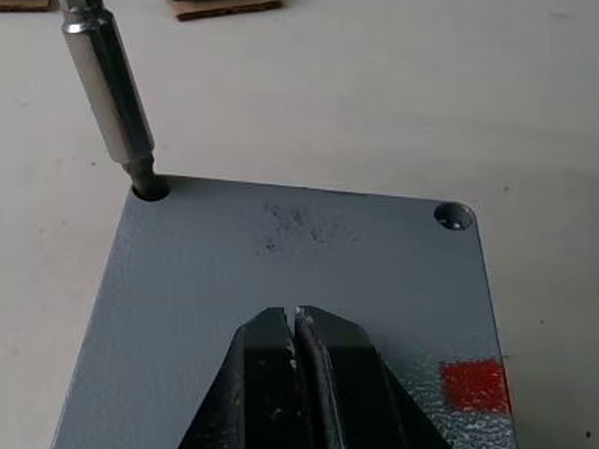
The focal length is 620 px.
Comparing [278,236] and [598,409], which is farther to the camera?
[598,409]

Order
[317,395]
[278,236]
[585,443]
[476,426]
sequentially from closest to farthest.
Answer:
1. [317,395]
2. [476,426]
3. [278,236]
4. [585,443]

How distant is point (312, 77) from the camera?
256 millimetres

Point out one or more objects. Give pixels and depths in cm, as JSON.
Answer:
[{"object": "lid", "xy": [297, 282], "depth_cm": 11.4}]

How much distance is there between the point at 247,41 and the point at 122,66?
168 millimetres

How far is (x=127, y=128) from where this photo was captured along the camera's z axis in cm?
12.0

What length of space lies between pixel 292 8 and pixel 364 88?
0.06 m

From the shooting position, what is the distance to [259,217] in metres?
0.12

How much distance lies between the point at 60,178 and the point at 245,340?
136 millimetres

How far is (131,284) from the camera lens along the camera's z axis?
110mm

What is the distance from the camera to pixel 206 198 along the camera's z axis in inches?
4.98

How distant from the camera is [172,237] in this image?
11.8 centimetres

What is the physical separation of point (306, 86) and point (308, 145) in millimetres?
36

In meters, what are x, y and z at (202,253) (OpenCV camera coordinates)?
(-0.019, 0.006, 0.116)

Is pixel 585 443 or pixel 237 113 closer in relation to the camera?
pixel 585 443

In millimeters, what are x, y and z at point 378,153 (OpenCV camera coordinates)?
(28, -25, 229)

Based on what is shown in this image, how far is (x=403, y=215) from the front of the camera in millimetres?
129

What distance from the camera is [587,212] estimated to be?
0.22 m
